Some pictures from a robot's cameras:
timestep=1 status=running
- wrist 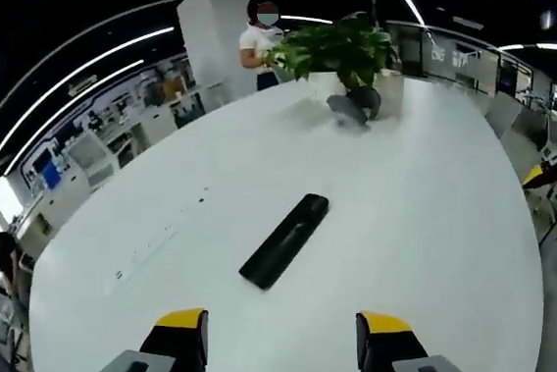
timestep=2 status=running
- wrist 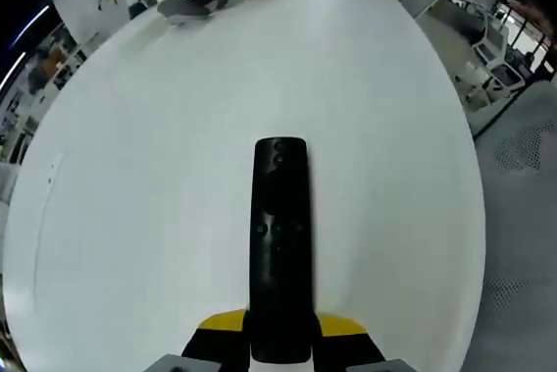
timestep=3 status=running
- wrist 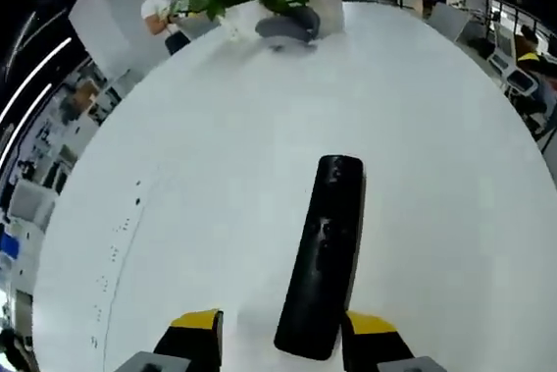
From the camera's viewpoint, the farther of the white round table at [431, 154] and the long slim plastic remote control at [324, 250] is the white round table.
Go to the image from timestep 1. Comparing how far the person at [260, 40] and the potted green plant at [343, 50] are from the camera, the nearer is the potted green plant.
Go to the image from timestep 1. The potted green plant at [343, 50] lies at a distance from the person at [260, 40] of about 95.4 centimetres.
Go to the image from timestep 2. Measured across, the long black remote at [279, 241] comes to 3.5 centimetres.
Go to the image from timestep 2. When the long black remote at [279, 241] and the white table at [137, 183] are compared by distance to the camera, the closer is the long black remote.
